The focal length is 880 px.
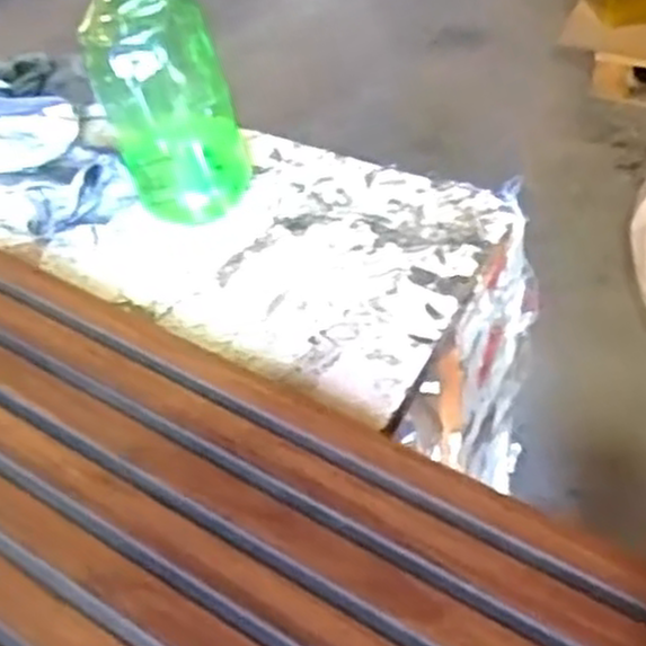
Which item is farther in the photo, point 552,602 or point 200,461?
point 200,461

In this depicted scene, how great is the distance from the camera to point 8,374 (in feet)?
1.732

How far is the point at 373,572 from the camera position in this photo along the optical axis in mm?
423

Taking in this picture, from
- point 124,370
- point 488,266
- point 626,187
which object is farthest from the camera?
point 626,187

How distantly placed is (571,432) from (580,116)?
3.024 ft

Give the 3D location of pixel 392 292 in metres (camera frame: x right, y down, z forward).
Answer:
(0.045, -0.020, 0.567)

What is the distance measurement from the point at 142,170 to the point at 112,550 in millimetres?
279

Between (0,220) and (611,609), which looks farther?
(0,220)

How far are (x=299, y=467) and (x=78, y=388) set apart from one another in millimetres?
145

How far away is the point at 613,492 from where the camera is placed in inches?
54.67

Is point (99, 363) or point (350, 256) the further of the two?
point (350, 256)

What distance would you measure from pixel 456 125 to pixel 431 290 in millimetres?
1522

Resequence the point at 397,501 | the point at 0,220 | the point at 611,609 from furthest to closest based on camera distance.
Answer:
the point at 0,220, the point at 397,501, the point at 611,609

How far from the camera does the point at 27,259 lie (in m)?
0.618

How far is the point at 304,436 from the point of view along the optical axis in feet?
1.571

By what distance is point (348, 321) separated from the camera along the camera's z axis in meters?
0.554

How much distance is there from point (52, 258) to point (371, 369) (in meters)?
0.248

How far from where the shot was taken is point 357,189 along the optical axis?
641mm

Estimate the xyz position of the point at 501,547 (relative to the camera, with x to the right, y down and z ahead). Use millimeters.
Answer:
(85, 106, 426)

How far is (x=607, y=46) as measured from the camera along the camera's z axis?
2.130m

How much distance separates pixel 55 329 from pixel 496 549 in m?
0.296

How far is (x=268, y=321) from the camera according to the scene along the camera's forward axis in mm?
555

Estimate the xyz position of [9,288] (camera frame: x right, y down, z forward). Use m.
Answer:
(-0.207, -0.023, 0.578)
